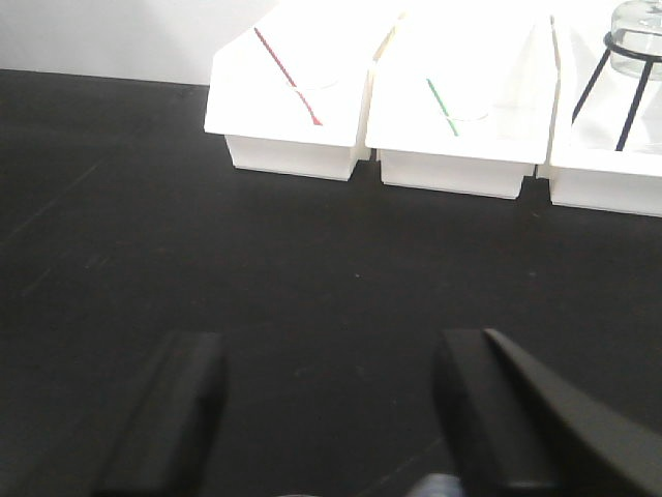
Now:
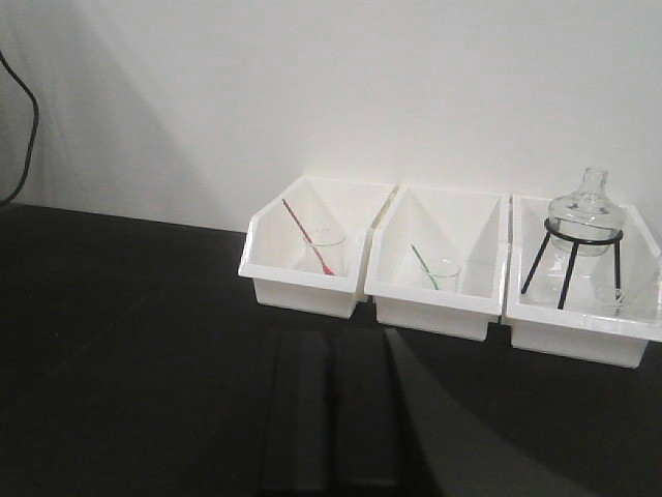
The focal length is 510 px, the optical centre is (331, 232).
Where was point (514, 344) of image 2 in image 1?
[556, 200]
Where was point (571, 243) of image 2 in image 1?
[642, 63]
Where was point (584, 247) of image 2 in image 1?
[657, 68]
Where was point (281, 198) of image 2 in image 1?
[253, 27]
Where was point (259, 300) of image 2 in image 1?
[235, 163]
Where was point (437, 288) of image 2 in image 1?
[457, 135]
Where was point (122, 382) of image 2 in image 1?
[67, 268]
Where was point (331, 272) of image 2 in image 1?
[322, 123]
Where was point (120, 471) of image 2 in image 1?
[63, 379]
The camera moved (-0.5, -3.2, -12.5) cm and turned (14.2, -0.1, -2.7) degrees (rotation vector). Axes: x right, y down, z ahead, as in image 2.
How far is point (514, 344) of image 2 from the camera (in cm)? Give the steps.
Match in image 1: (556, 200)
Lens distortion: small
With the camera's turn undone = (556, 200) rotated by (-14.2, 0.1, 2.7) degrees = (559, 339)
Shift in x = 559 − 514 = 45 px
Pixels from centre = 559 − 331 = 228 px
Depth = (focal length × move right − pixels from centre × move ahead) ÷ shift = (510 × (-0.5) − 228 × (-12.5)) ÷ 45 = (-255 − (-2850)) ÷ 45 = 2595 ÷ 45 = 57.7 cm
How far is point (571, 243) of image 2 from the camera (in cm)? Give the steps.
Match in image 1: (642, 63)
Lens distortion: small
With the camera's turn undone = (642, 63) rotated by (-14.2, 0.1, 2.7) degrees = (634, 209)
Shift in x = 634 − 571 = 63 px
Pixels from centre = 634 − 331 = 303 px
Depth = (focal length × move right − pixels from centre × move ahead) ÷ shift = (510 × (-0.5) − 303 × (-12.5)) ÷ 63 = (-255 − (-3787.5)) ÷ 63 = 3532.5 ÷ 63 = 56.1 cm
